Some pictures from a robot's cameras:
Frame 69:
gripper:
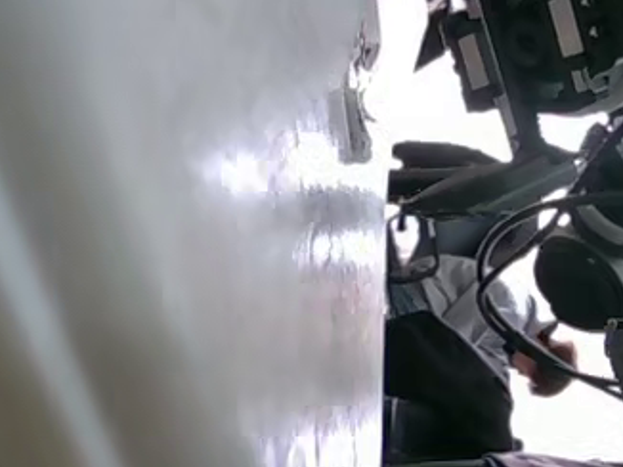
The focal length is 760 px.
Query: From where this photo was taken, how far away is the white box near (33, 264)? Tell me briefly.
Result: The white box near (33, 264) sits about 5.3 centimetres away.
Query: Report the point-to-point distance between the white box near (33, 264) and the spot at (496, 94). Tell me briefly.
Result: It comes to 20.7 centimetres.
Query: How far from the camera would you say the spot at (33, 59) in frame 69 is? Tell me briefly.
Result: About 5.8 centimetres.
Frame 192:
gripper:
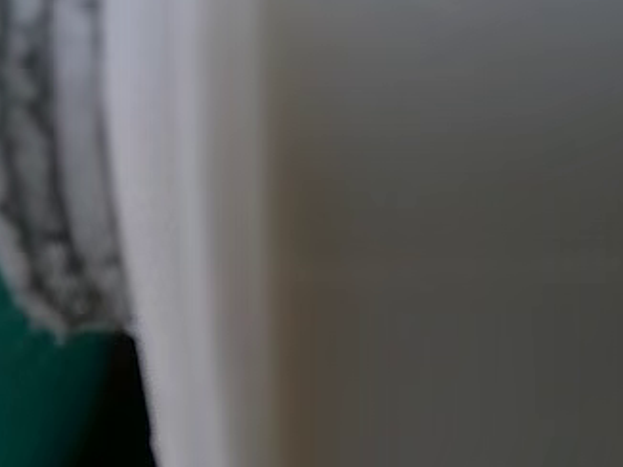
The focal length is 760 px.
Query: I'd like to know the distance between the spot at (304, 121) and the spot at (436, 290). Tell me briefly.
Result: Roughly 1.4 centimetres.
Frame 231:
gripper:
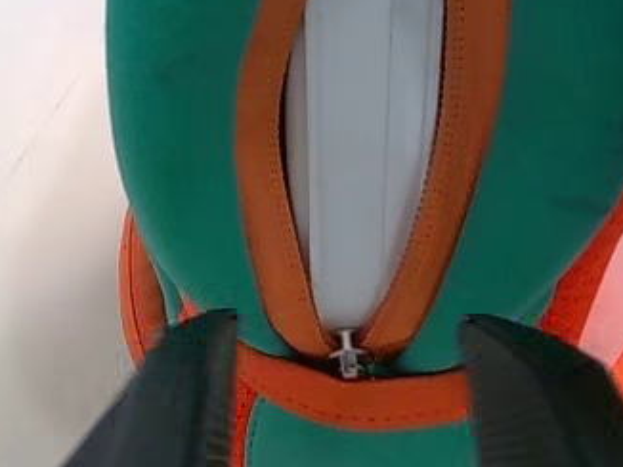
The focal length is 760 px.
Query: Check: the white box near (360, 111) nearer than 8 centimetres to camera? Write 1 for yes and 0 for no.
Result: 0
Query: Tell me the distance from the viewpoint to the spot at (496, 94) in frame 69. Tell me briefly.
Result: I'd say 24.0 centimetres.
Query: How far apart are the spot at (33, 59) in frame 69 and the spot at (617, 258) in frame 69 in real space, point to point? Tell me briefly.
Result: Straight line: 35.5 centimetres.
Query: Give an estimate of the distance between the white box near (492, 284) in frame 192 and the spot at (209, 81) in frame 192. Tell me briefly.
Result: Roughly 2.2 centimetres.
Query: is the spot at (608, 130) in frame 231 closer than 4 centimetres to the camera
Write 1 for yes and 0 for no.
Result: 0
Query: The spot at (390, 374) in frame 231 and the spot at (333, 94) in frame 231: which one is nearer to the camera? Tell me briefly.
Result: the spot at (333, 94) in frame 231
